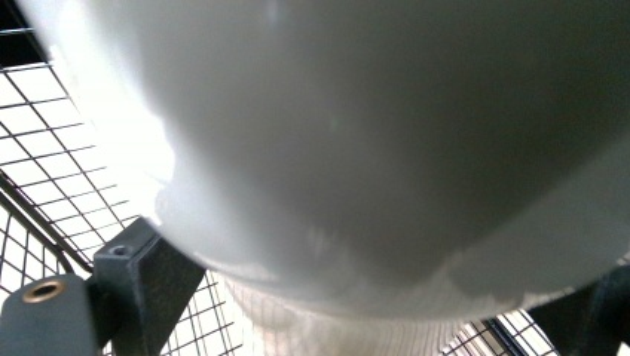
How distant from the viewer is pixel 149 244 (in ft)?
0.222

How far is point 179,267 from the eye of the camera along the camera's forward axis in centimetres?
7.7

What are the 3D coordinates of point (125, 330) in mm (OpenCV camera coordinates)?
(-39, 32, 66)

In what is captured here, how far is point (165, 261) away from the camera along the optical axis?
72 mm

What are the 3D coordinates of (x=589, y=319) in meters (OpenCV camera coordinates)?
(0.054, 0.028, 0.064)

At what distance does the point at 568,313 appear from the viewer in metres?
0.067

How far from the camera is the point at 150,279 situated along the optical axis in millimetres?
67

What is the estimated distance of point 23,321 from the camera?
5.4 cm

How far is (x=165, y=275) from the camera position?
72 millimetres

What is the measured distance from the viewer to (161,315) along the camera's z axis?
0.233ft

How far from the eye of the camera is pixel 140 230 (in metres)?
0.072

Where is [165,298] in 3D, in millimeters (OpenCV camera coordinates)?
(-33, 27, 72)
